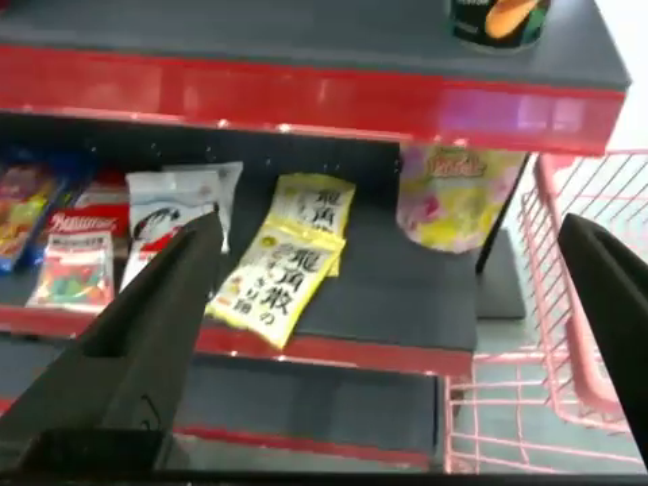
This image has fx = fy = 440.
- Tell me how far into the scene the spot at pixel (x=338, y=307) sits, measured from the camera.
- I'd estimate 638 millimeters.
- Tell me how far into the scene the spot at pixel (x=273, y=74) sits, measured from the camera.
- I'd estimate 267 millimeters.
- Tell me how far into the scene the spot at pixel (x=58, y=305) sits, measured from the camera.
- I'd estimate 650 millimeters.
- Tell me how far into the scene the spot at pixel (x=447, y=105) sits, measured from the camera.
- I'd estimate 262 millimeters.
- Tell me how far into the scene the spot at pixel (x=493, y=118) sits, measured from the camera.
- I'd estimate 262 millimeters.
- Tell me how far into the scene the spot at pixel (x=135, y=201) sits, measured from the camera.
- I'd estimate 694 millimeters.
